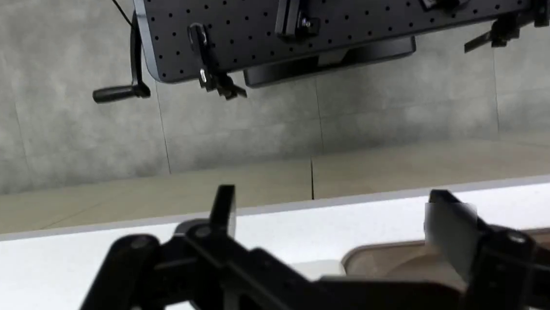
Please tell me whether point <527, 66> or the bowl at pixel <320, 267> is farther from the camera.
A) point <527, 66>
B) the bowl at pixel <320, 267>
A
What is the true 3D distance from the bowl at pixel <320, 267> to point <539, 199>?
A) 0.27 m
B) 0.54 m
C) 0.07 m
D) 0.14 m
A
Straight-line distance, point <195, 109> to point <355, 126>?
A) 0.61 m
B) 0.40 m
A
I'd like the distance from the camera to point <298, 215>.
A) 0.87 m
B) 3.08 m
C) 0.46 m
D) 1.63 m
C
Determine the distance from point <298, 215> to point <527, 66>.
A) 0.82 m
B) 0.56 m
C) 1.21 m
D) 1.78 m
C
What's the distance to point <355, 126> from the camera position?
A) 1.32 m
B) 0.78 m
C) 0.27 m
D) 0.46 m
A
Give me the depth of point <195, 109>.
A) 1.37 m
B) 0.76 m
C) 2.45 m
A
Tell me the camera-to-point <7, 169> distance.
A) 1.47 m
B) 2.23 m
A
